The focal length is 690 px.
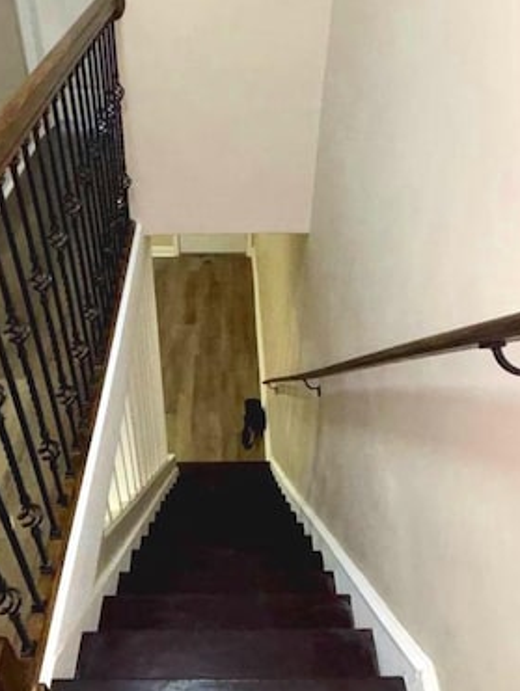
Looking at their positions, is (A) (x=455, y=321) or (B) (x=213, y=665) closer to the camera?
(A) (x=455, y=321)

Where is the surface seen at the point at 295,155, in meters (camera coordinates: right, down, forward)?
(0.14, -0.77, 2.86)

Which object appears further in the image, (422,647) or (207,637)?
(207,637)

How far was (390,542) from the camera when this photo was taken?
1.70m

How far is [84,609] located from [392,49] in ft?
5.33

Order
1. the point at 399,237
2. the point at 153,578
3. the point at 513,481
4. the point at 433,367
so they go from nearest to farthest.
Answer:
1. the point at 513,481
2. the point at 433,367
3. the point at 399,237
4. the point at 153,578

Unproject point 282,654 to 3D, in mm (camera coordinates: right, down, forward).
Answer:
(52, 775, 1685)

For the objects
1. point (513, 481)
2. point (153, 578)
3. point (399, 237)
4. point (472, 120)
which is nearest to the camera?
point (513, 481)

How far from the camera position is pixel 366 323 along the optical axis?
2040 mm

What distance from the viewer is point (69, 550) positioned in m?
1.61

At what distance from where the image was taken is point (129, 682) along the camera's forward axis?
1359 mm

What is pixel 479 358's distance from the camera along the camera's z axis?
110cm

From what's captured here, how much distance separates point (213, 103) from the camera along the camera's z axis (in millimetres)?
2706

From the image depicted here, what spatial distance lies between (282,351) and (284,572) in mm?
1961

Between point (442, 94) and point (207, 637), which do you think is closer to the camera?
point (442, 94)

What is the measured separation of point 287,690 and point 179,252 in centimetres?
541

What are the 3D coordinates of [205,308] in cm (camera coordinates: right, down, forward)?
(-49, -31, 606)

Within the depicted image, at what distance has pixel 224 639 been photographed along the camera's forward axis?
1.75 metres

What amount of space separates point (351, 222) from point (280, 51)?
80 cm

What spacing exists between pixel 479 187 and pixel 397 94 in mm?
620

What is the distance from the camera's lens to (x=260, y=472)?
445 centimetres

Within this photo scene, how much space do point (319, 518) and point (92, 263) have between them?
144 centimetres

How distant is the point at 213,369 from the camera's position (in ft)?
18.2
